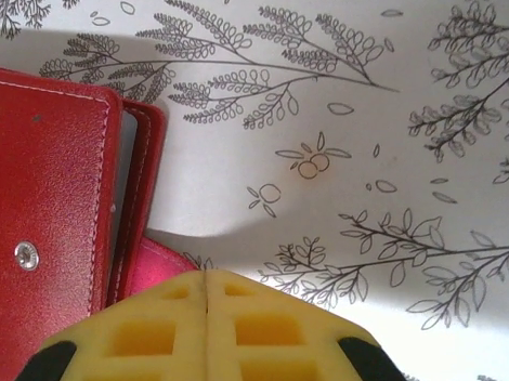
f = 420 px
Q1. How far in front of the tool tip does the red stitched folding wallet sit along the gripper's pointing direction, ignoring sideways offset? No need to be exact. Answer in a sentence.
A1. That'd be 31 millimeters.

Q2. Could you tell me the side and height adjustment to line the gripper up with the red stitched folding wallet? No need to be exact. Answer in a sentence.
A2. The move is 42 millimeters left and 15 millimeters up.

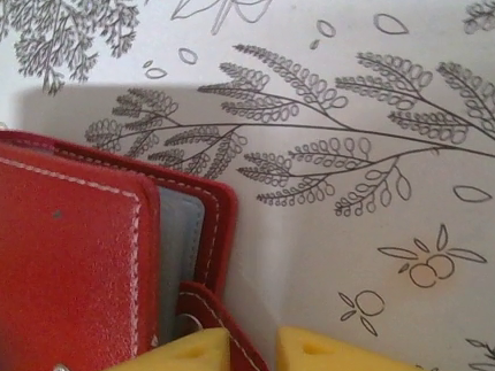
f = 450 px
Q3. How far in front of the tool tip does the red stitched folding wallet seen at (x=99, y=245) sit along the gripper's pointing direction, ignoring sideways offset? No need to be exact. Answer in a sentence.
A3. That'd be 7 millimeters.

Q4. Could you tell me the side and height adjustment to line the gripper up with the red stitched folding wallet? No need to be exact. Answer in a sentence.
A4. The move is 31 millimeters left and 21 millimeters up.

